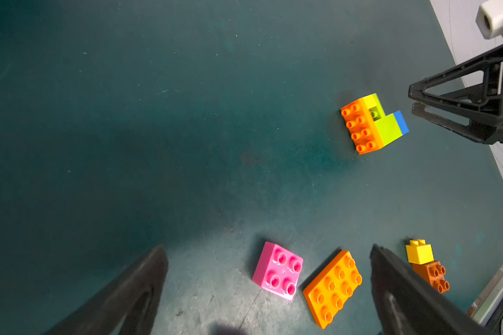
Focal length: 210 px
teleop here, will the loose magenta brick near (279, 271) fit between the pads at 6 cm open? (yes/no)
yes

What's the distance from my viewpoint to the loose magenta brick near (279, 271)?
I'd estimate 170 mm.

